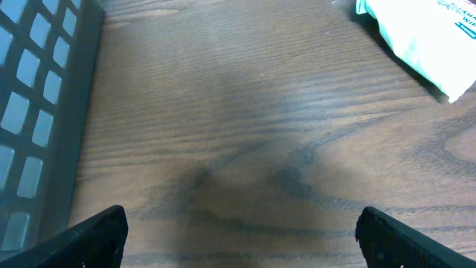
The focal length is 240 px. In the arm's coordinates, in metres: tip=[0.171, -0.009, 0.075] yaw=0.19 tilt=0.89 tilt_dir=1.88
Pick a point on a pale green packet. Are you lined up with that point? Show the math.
Pale green packet: at (427, 26)
Going straight down, the gripper lands at: (254, 230)
Error right in the image: about 0.136 m
Error up in the image: about 0.141 m
Image right, in the arm's axes = (cos(yaw), sin(yaw)) = (cos(0.19), sin(0.19)) = (0.982, 0.189)
Image up, in the arm's axes = (-sin(yaw), cos(yaw)) = (-0.189, 0.982)
Move = error right * image right + error up * image up = 0.136 * (0.982, 0.189) + 0.141 * (-0.189, 0.982) = (0.107, 0.164) m
Goal = tip + move = (0.171, -0.009) + (0.107, 0.164) = (0.278, 0.155) m
Distance to move = sqrt(0.107^2 + 0.164^2) = 0.196 m
Lined up (within 0.02 m)? 0.196 >= 0.02, so no
